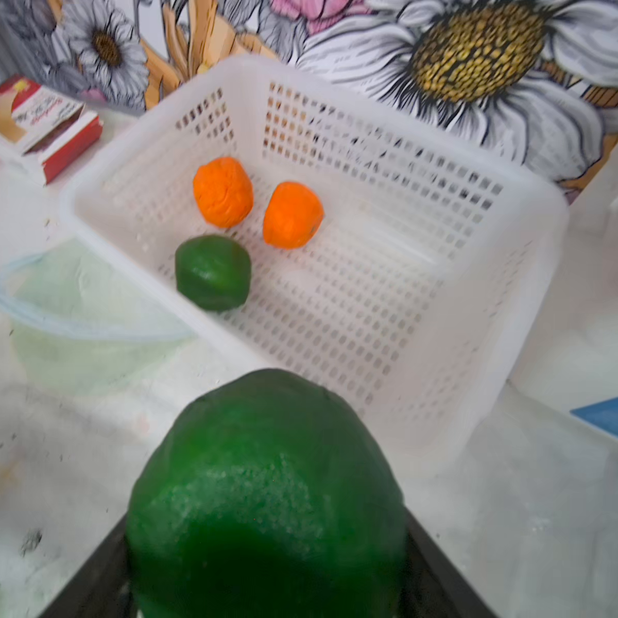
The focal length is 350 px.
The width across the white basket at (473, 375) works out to 14 inches.
